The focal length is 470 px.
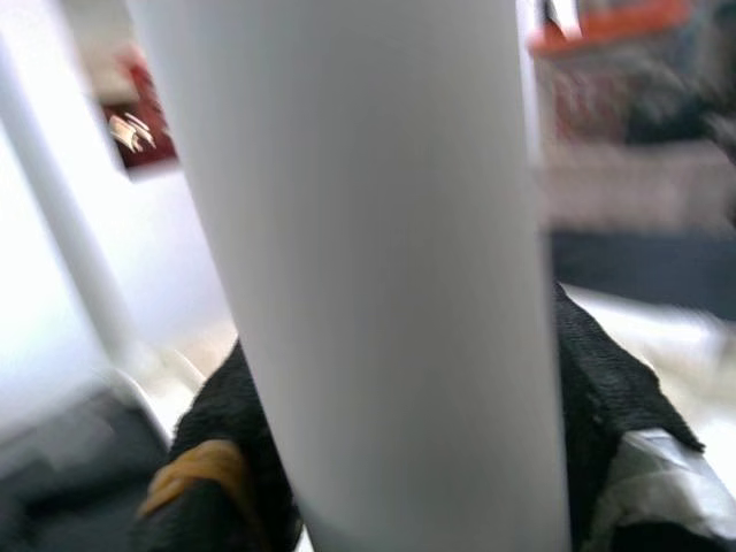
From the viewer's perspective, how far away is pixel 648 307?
45.6cm

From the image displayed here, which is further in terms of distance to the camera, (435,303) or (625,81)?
(625,81)

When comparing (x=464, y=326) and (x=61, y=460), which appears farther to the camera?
(x=61, y=460)

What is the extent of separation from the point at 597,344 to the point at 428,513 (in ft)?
0.114

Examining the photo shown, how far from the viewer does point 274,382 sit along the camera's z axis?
59 millimetres

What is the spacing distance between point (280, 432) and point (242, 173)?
0.110ft

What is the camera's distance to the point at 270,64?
0.161ft

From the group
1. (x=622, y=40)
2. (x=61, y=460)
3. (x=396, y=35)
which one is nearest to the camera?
(x=396, y=35)

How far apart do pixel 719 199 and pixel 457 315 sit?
105.1 cm

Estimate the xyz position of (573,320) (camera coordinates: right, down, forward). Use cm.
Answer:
(3.2, 0.7, 7.2)

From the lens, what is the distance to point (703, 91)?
884mm

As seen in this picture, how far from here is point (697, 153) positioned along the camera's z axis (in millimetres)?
876

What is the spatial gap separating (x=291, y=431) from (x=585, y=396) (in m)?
0.040

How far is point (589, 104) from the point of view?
3.194ft

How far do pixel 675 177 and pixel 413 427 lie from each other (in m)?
1.056

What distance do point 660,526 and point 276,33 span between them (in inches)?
2.81

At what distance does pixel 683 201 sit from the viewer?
911 millimetres

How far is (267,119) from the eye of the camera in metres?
0.052

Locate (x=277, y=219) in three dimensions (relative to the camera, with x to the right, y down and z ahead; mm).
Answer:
(-11, -7, 56)

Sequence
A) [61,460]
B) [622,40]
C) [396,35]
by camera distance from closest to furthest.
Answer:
[396,35]
[61,460]
[622,40]

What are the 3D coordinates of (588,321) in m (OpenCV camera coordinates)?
(0.035, 0.008, 0.074)

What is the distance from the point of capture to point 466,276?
2.28 inches
